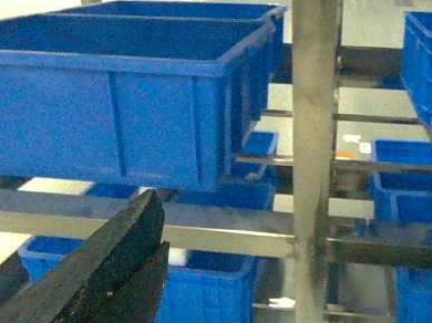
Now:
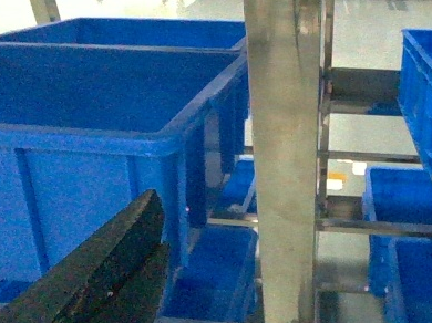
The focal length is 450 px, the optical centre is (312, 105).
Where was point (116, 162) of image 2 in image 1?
[183, 82]
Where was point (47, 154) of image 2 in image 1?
[131, 77]
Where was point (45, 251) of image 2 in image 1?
[123, 157]
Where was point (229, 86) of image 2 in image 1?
[260, 42]
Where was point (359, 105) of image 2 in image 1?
[366, 80]
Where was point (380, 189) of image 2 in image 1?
[384, 157]
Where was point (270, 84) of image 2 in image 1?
[306, 1]
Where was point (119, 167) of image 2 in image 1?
[184, 86]
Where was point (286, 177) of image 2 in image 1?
[314, 69]
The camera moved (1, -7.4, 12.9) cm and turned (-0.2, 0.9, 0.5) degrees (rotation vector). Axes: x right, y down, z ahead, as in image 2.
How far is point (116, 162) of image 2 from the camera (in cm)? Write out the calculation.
In image 1: (183, 82)
Lens distortion: small
With the camera's turn undone = (183, 82) rotated by (0.2, -0.9, -0.5) degrees = (175, 81)
Parallax in y = 81 - 162 = -81 px
Pixels from centre = 81 - 105 = -24 px
Depth = (focal length · move down - pixels from centre · move ahead) / parallax = (450 · (-7.4) - (-24) · 12.9) / (-81) = (-3330 - (-309.6)) / (-81) = -3020.4 / (-81) = 37.3 cm
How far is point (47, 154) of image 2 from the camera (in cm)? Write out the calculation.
In image 1: (131, 77)
Lens distortion: small
With the camera's turn undone = (131, 77) rotated by (0.2, -0.9, -0.5) degrees = (122, 77)
Parallax in y = 77 - 154 = -77 px
Pixels from centre = 77 - 105 = -28 px
Depth = (focal length · move down - pixels from centre · move ahead) / parallax = (450 · (-7.4) - (-28) · 12.9) / (-77) = (-3330 - (-361.2)) / (-77) = -2968.8 / (-77) = 38.6 cm
